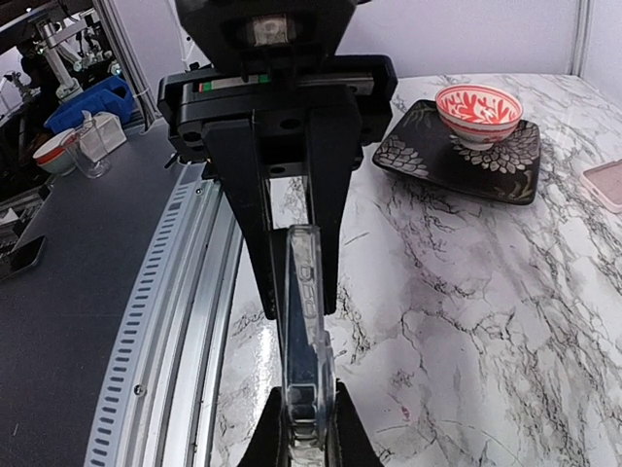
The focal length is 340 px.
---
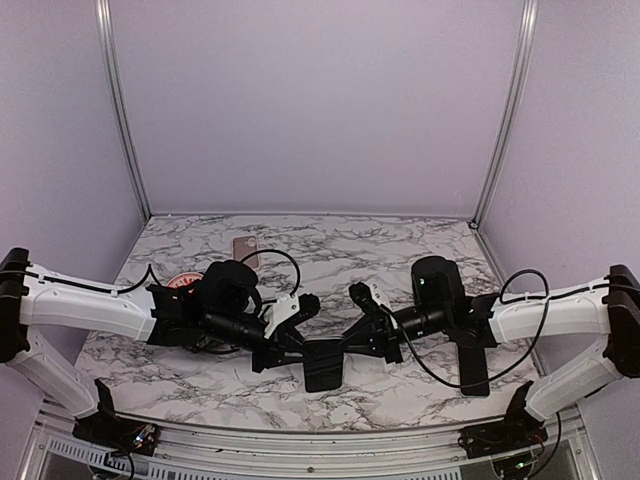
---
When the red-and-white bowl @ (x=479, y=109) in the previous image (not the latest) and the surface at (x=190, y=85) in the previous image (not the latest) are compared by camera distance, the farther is the red-and-white bowl @ (x=479, y=109) in the previous image (not the latest).
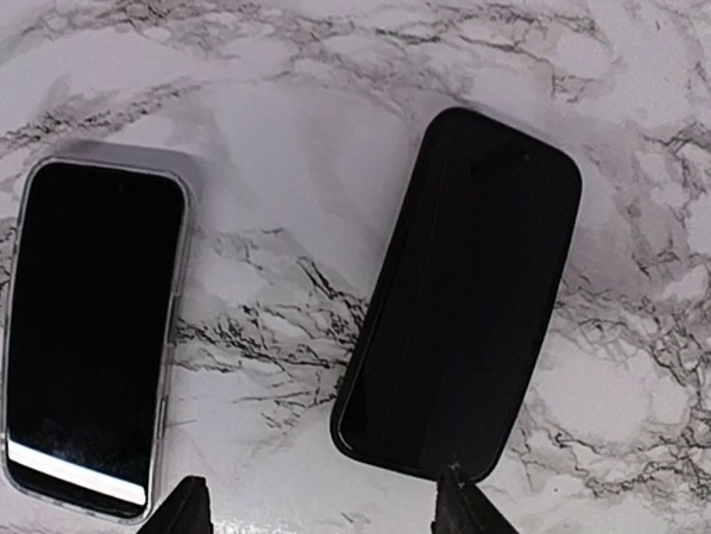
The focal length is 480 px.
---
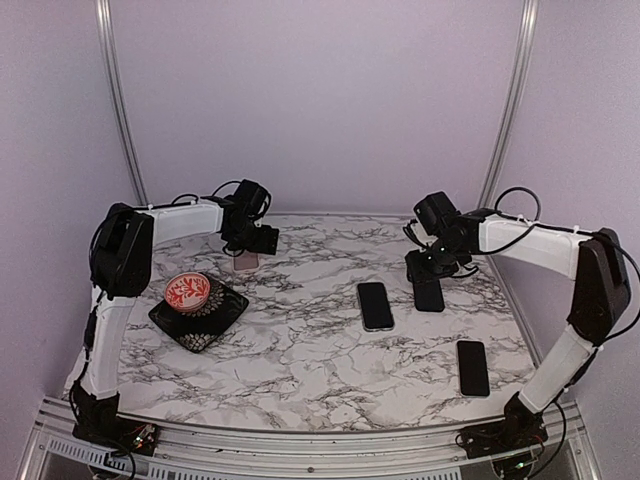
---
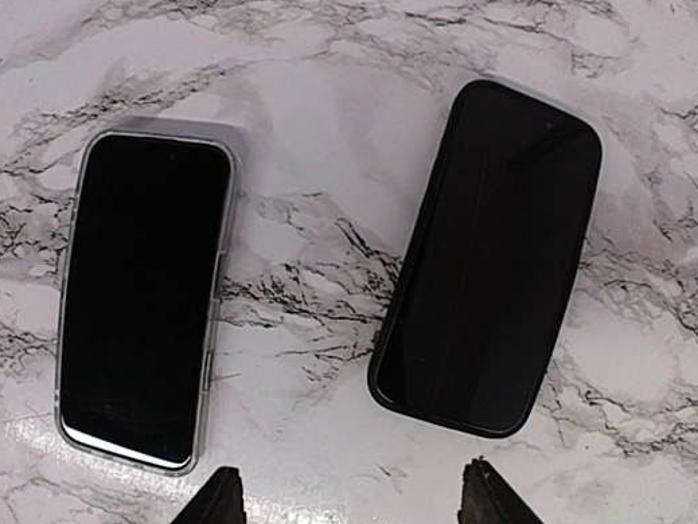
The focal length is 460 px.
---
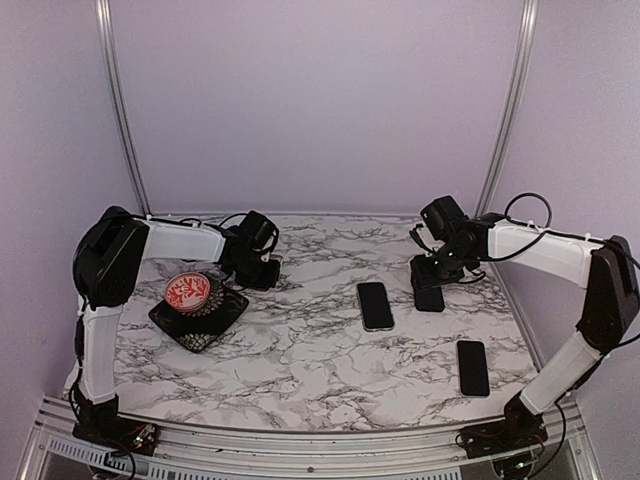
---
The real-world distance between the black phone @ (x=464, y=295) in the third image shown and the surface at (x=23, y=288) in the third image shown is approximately 0.182 m.
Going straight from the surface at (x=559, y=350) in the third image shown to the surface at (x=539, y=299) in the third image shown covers 0.032 m.
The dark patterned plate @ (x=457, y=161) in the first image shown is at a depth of 0.377 m.
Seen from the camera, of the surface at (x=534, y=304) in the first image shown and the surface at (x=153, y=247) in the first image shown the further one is the surface at (x=153, y=247) in the first image shown.
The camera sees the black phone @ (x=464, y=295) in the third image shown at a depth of 0.191 m.
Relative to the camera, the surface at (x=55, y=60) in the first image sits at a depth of 0.855 m.
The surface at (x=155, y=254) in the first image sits 0.380 m from the camera.
